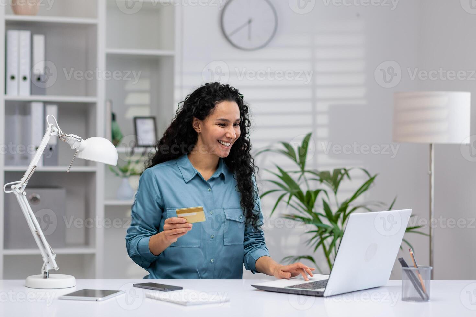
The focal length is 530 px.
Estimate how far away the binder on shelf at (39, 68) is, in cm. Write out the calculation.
Endpoints: (38, 34), (38, 94)
Actual span: about 34.8 cm
Span in the image = 94 - 34 = 60 px
Distance = focal length * actual span / span in the image = 530 * 34.8 / 60 = 307.4 cm
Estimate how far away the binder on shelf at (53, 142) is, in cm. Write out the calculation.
Endpoints: (50, 104), (50, 165)
Actual span: about 35.9 cm
Span in the image = 165 - 104 = 61 px
Distance = focal length * actual span / span in the image = 530 * 35.9 / 61 = 311.9 cm
